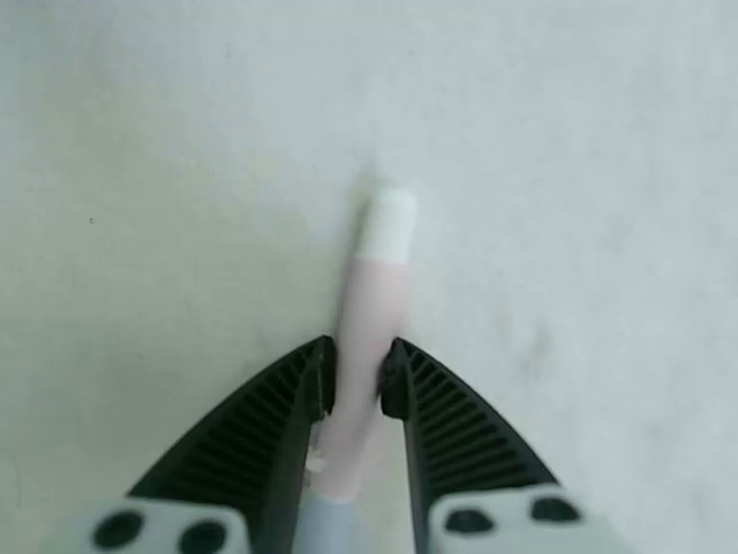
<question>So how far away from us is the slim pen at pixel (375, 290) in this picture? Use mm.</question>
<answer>The depth is 155 millimetres.</answer>
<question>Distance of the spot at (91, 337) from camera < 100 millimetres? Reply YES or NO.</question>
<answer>NO</answer>
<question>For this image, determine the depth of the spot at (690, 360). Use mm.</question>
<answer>Its depth is about 179 millimetres.</answer>
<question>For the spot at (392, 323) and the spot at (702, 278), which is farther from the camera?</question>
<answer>The farther one is the spot at (702, 278).</answer>
